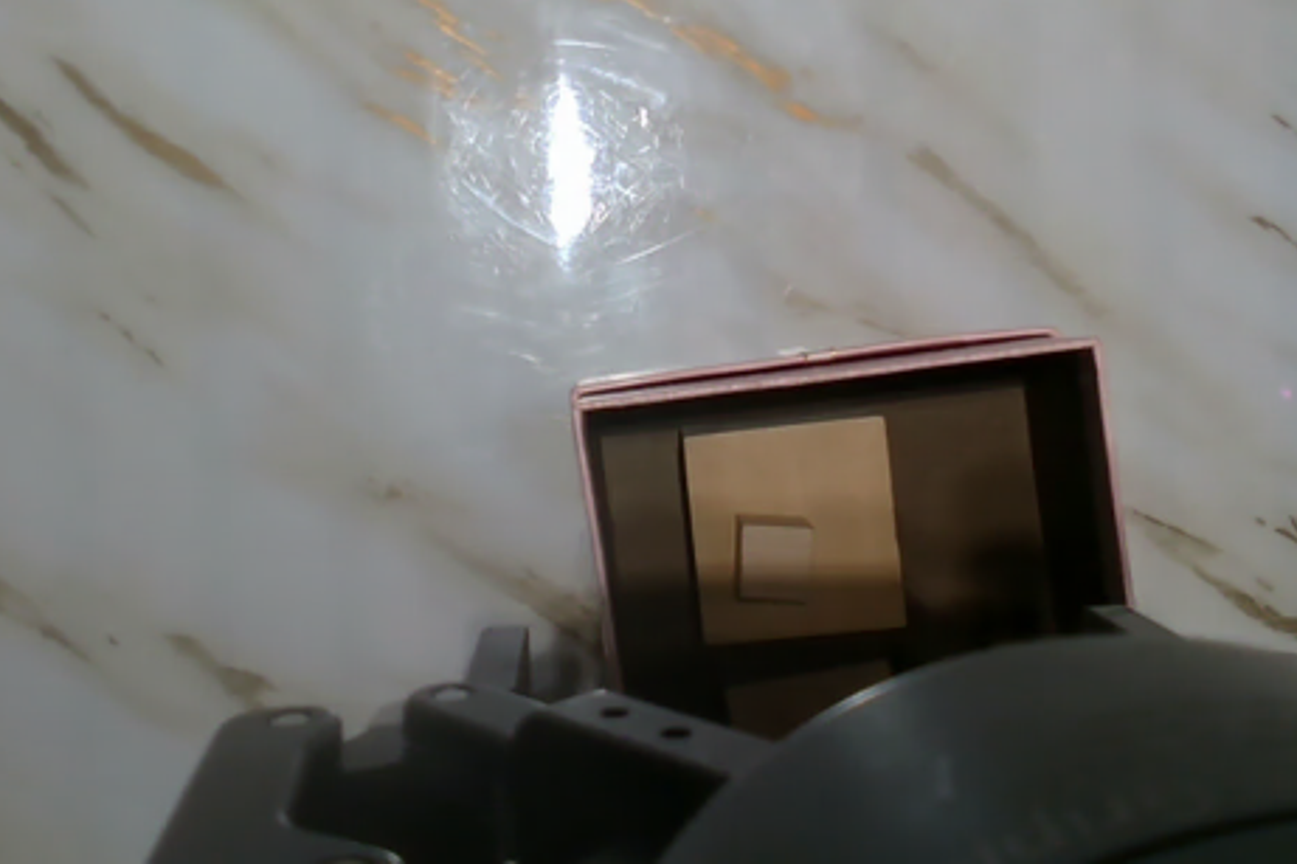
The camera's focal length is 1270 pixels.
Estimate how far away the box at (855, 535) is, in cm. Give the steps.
Physical size ≈ 14.6 cm
Endpoints: (601, 568), (1115, 502)
Size in the image = √((1115 - 601)² + (568 - 502)²) = 518 px
Distance from the camera = focal length · physical size / size in the image = 1270 · 14.6 / 518 = 35.8 cm
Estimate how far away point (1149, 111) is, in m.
0.42
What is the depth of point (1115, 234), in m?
0.42
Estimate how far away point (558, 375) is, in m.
0.43
